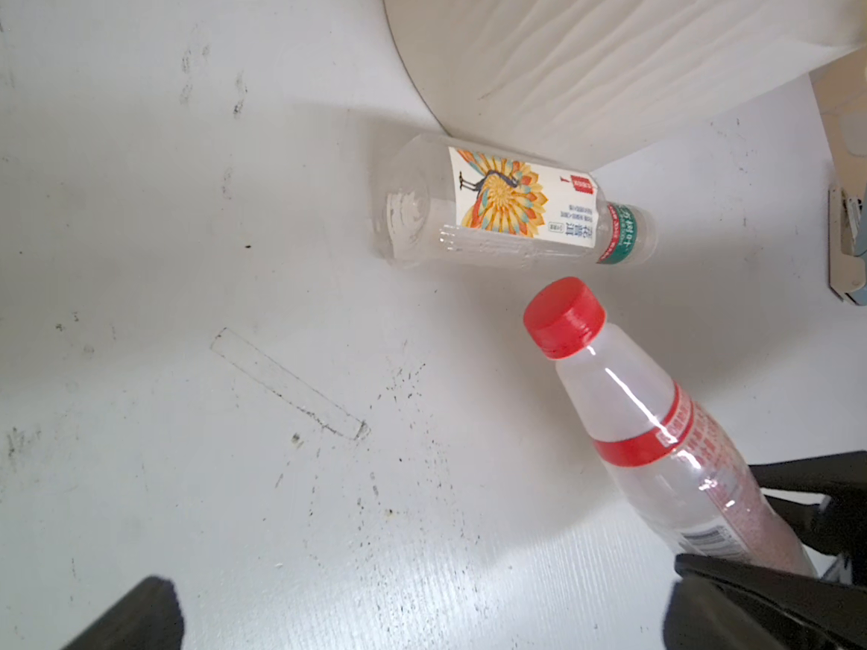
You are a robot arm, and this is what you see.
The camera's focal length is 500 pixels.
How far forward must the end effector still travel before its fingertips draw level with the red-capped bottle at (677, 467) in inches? 4.1 in.
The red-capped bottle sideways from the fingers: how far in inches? 4.4 in to the right.
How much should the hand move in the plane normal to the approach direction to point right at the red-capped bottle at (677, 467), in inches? 4.4 in to the right / 2.4 in down.
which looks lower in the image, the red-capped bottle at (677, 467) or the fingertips The fingertips.
